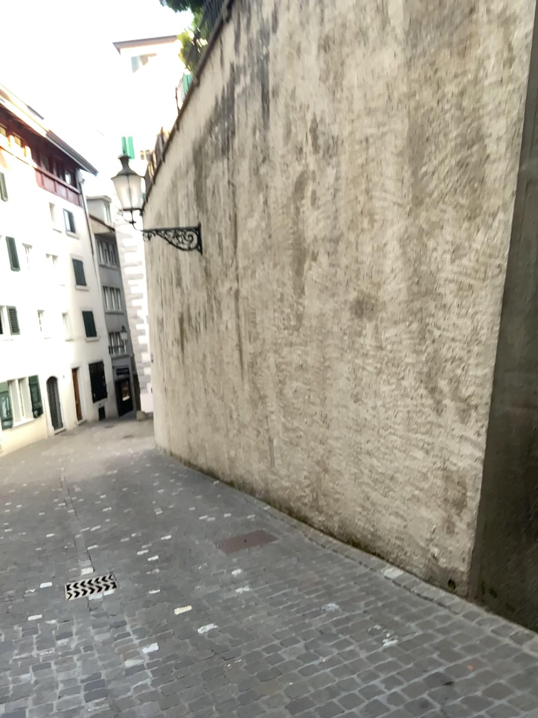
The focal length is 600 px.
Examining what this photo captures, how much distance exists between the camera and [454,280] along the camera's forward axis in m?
2.99

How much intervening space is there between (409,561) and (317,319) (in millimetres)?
1917

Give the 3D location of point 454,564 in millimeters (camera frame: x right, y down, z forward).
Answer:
(964, 1100, 3102)

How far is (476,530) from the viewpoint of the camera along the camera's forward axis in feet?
9.39

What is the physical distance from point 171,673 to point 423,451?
5.68 ft

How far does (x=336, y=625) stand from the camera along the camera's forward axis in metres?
3.06

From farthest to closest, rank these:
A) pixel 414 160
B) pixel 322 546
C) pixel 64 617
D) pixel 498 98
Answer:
1. pixel 322 546
2. pixel 64 617
3. pixel 414 160
4. pixel 498 98

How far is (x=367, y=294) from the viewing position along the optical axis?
3.86m

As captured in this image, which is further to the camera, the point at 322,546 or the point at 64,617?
the point at 322,546

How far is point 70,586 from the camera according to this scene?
4.44 meters

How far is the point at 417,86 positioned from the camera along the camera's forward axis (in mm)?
3170

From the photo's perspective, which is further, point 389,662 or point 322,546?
point 322,546

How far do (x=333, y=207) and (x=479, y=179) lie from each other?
161 cm

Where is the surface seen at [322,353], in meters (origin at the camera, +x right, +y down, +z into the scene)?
(0.42, 0.02, 4.62)

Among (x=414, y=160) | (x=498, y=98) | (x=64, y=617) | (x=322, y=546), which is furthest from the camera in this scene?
(x=322, y=546)

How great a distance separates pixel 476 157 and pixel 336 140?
158 centimetres

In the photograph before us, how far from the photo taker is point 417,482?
3430 millimetres

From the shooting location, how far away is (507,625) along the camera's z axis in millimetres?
2727

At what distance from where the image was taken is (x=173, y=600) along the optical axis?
3.87 meters

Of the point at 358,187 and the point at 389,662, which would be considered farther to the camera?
the point at 358,187

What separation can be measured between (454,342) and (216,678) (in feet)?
6.48

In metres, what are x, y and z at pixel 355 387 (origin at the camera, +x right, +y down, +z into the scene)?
(0.61, 0.25, 4.11)

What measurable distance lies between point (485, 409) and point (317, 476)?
2.39 metres
